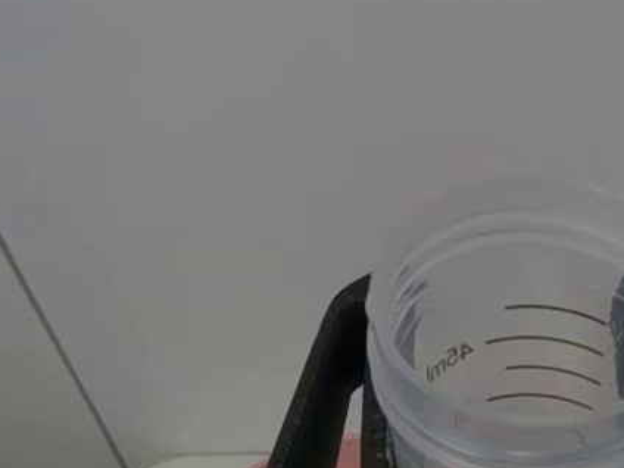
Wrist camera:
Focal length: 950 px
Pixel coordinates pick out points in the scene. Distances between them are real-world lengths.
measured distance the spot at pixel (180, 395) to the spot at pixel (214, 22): 0.210 m
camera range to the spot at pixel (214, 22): 0.388 m
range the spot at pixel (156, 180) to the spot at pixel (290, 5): 0.108 m
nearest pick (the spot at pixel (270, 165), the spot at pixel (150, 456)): the spot at pixel (270, 165)
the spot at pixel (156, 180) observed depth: 0.439 m
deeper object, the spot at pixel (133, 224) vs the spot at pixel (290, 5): the spot at pixel (133, 224)
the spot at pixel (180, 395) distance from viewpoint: 0.512 m
